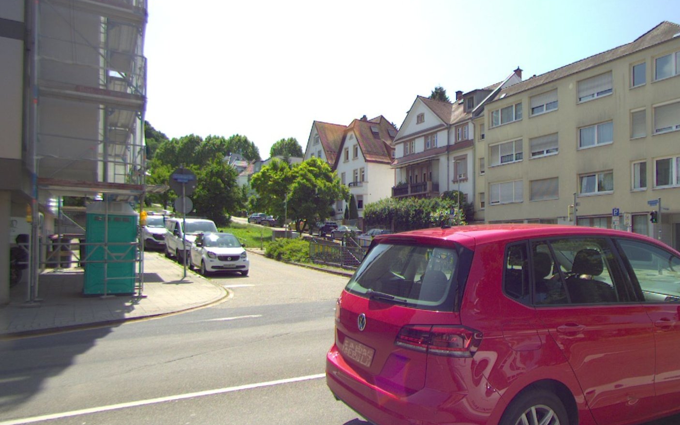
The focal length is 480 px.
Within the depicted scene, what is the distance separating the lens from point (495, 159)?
36822mm

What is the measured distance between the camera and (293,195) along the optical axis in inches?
1371

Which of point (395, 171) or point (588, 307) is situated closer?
point (588, 307)

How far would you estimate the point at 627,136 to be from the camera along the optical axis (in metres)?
27.2

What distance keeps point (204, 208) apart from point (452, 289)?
48.4 m

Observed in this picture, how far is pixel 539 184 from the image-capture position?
3299 cm

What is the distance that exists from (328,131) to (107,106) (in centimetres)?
6097

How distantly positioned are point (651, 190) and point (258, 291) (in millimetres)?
23990

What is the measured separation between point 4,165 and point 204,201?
131 feet

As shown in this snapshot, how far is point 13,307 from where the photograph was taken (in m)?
9.82

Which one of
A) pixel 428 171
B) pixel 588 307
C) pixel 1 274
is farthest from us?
pixel 428 171

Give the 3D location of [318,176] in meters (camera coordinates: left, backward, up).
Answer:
(1.50, -36.12, 2.59)

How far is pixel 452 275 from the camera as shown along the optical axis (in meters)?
2.65

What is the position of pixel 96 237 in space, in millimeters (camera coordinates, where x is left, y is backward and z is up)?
(5892, -12169, -608)

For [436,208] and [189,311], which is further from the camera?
[436,208]

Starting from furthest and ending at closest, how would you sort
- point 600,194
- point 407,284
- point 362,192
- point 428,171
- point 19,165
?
point 362,192 > point 428,171 > point 600,194 > point 19,165 > point 407,284

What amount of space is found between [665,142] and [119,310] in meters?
27.8

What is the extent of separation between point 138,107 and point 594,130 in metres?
27.6

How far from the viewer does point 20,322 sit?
8186mm

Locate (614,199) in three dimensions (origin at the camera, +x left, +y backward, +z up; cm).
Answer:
(-1671, -2768, 79)

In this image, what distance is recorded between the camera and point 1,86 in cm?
1067

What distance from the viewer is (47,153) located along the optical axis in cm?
1132

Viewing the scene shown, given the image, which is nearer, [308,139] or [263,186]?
[263,186]
